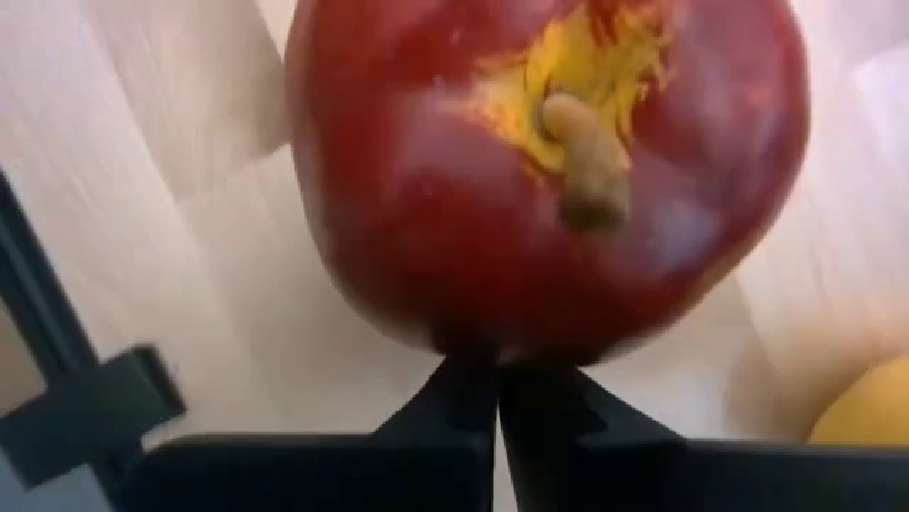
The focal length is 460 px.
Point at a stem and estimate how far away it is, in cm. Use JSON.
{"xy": [594, 205], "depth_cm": 4.9}
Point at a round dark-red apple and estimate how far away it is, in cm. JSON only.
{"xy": [554, 141], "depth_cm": 4.9}
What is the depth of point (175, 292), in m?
0.137
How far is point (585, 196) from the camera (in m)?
0.049
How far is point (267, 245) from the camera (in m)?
0.134
